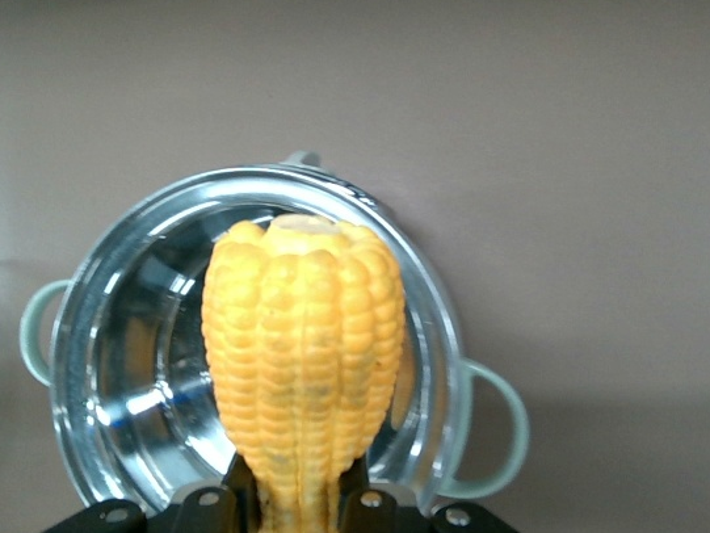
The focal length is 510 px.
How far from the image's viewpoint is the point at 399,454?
0.279 metres

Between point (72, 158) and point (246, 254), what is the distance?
16.60 inches

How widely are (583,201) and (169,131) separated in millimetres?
344

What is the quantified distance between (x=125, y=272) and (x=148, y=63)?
24.8 centimetres

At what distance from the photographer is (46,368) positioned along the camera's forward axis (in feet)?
1.028

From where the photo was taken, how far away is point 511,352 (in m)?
0.379

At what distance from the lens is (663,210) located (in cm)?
36.9

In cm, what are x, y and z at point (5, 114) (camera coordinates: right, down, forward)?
(-33.5, -14.6, 47.6)

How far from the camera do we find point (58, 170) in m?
0.461

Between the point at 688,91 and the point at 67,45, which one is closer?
the point at 688,91

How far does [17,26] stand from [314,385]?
1.799ft

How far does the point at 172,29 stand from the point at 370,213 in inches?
12.30

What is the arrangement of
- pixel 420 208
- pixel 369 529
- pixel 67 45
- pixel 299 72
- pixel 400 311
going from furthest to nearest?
pixel 67 45 > pixel 299 72 > pixel 420 208 > pixel 400 311 > pixel 369 529

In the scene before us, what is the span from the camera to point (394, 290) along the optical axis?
126 mm

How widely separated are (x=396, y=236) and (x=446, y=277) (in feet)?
0.460

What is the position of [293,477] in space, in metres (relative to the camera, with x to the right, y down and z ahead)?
(-0.016, 0.054, 0.129)

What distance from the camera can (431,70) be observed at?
0.407 meters

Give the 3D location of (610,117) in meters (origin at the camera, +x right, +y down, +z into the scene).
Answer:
(0.188, -0.110, 0.380)

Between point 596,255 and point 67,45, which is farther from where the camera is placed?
point 67,45

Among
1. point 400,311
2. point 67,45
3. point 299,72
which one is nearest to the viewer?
point 400,311

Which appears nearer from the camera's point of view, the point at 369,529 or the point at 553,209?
the point at 369,529

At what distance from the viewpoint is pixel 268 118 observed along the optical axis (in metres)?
0.428

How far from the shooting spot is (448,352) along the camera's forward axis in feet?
0.845
